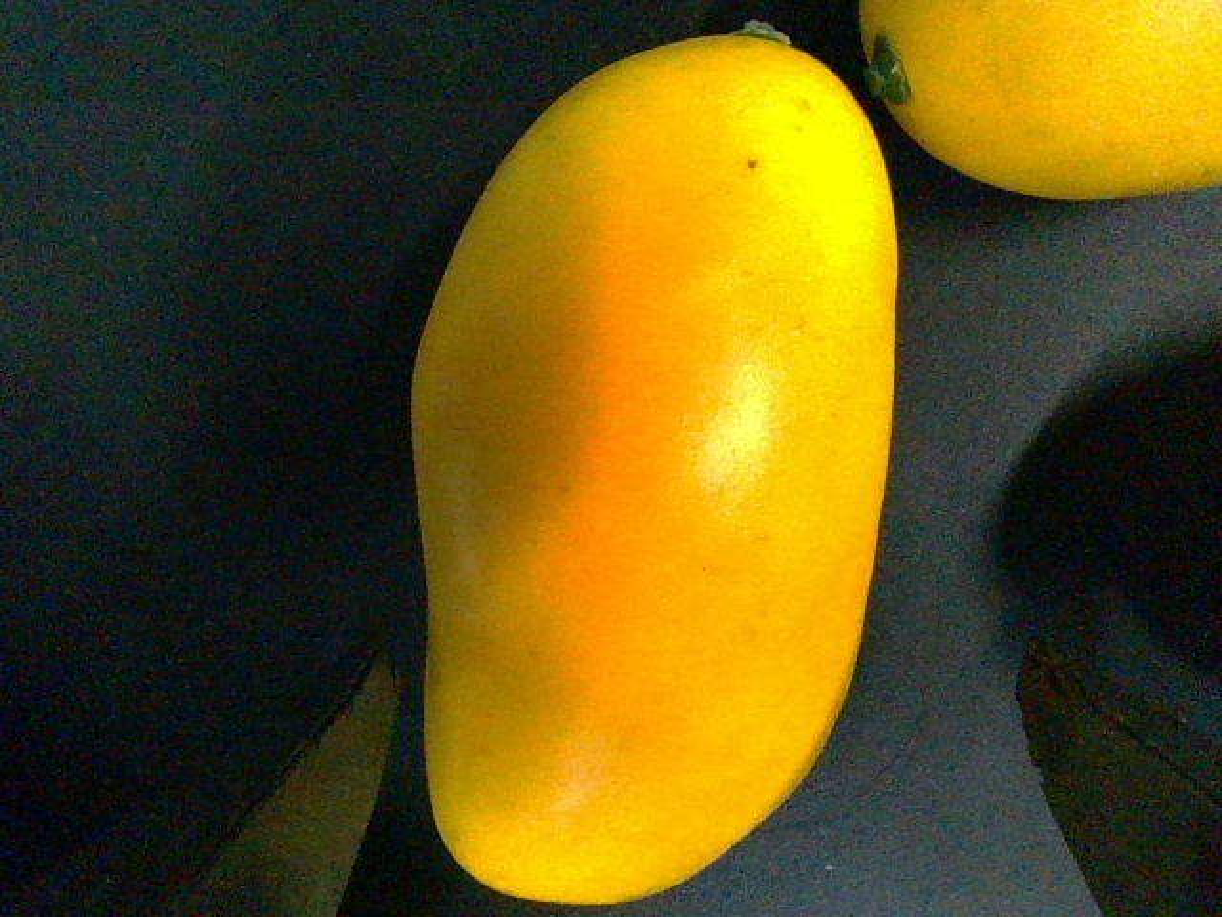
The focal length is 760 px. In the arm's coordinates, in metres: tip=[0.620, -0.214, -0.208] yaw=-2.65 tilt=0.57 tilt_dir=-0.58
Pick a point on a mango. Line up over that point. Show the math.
Mango: pixel (659, 480)
Going straight down, the gripper lands at: (671, 638)
Gap right in the picture ≈ 0.004 m
Gap up in the picture ≈ 0.022 m
Picture right, in the arm's axes = (cos(yaw), sin(yaw)) = (cos(-2.65), sin(-2.65)) = (-0.882, -0.472)
Picture up, in the arm's axes = (-sin(yaw), cos(yaw)) = (0.472, -0.882)
Move = gap right × picture right + gap up × picture up = 0.004 × (-0.882, -0.472) + 0.022 × (0.472, -0.882) = (0.007, -0.021) m
Goal = tip + move = (0.620, -0.214) + (0.007, -0.021) = (0.627, -0.235) m
Length of the move = √(0.007² + (-0.021)²) = 0.022 m
Lined up before the move (within 0.02 m)? 0.022 ≥ 0.02, so no
